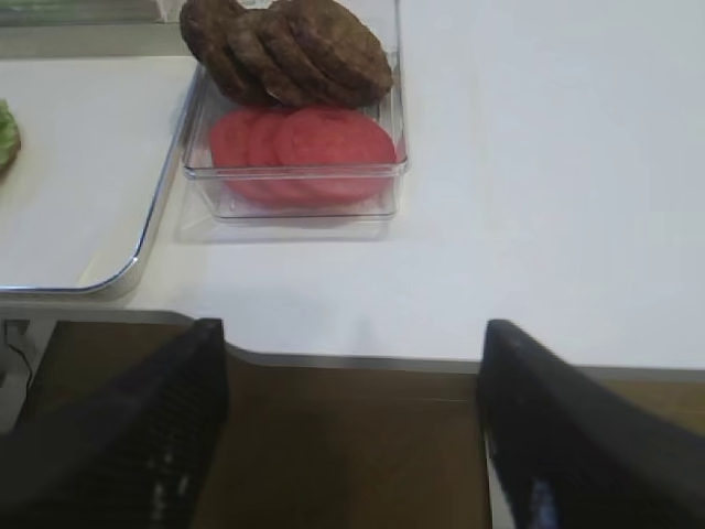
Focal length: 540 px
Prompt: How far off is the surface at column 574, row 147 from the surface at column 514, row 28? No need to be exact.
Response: 142 millimetres

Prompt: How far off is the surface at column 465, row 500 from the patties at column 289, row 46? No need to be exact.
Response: 847 millimetres

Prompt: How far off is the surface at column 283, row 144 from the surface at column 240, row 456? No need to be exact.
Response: 821 millimetres

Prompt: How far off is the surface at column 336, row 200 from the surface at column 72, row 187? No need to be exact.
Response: 187 millimetres

